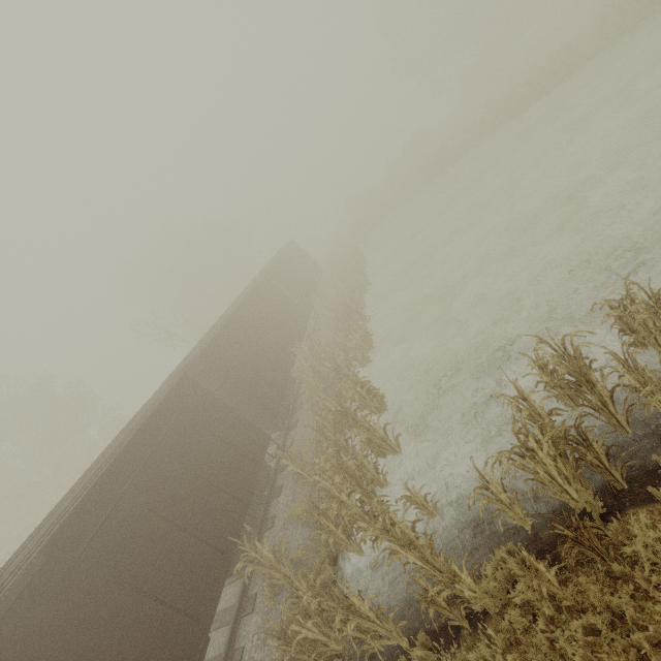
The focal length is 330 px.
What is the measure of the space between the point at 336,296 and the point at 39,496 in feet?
88.7

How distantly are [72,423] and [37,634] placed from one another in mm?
26973

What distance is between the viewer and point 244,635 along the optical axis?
7656mm

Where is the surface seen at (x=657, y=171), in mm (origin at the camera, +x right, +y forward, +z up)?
(9520, 9625, 4617)

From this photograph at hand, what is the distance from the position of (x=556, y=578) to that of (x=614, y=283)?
266 inches

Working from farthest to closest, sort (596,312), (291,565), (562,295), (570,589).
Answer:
1. (562,295)
2. (291,565)
3. (596,312)
4. (570,589)

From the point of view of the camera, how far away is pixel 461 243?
16531 millimetres

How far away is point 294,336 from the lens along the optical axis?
17375mm

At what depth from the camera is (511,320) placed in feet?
32.3

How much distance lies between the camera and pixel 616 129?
12.9 m

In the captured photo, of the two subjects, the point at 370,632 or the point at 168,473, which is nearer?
the point at 370,632

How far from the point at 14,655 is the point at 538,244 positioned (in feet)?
51.9

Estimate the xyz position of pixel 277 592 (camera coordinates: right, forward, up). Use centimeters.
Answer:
(-129, 804, -637)

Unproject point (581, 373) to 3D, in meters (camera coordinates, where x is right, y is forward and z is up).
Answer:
(3.82, 5.02, -0.65)

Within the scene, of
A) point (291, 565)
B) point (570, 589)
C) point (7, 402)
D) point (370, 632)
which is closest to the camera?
point (570, 589)

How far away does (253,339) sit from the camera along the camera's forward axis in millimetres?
14500

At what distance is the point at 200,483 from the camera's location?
867 cm

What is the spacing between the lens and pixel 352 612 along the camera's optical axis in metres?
5.84

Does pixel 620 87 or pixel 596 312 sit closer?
pixel 596 312

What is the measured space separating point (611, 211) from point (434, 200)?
16273mm

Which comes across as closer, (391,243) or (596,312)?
(596,312)
